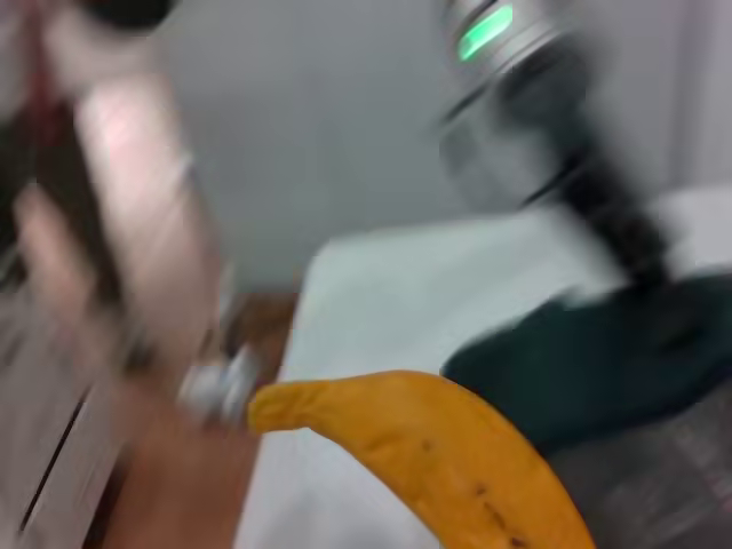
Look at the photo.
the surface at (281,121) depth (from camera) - 1.61 metres.
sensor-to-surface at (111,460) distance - 1.62 metres.
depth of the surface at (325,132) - 1.61 metres.
